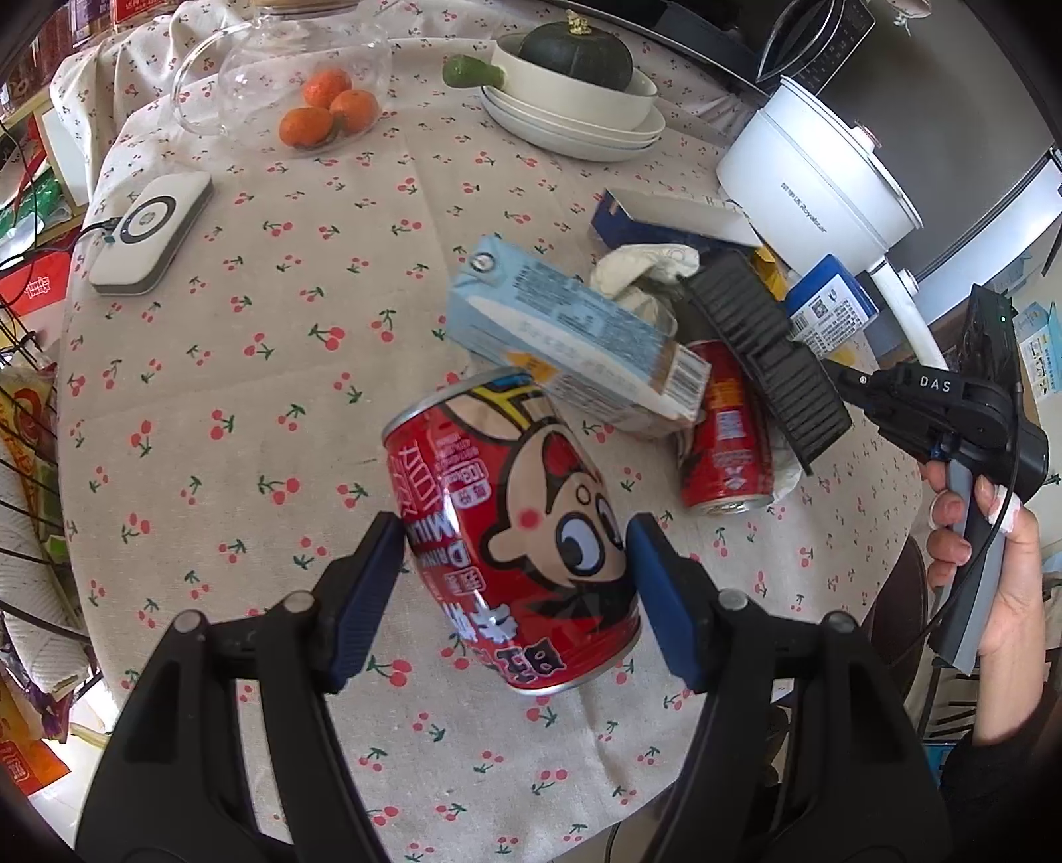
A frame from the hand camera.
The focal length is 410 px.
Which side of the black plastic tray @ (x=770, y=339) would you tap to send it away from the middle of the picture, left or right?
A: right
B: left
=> B
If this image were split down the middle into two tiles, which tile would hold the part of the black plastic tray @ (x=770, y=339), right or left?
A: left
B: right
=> B
